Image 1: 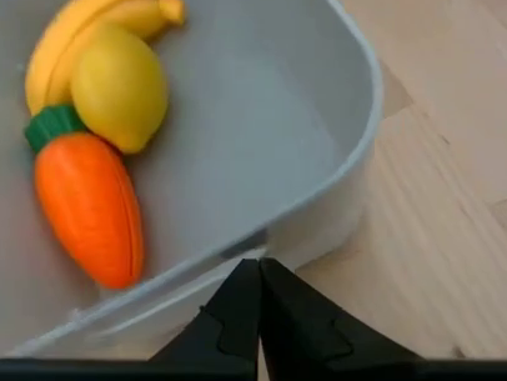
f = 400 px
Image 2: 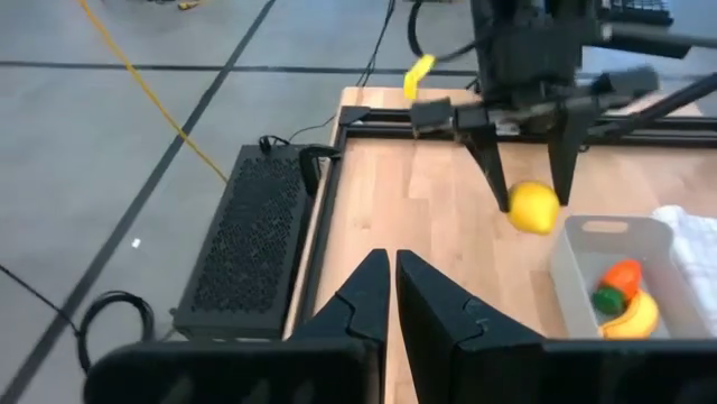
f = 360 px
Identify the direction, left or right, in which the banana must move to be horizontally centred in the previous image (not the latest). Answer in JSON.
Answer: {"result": "right"}
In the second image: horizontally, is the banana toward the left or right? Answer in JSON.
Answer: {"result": "right"}
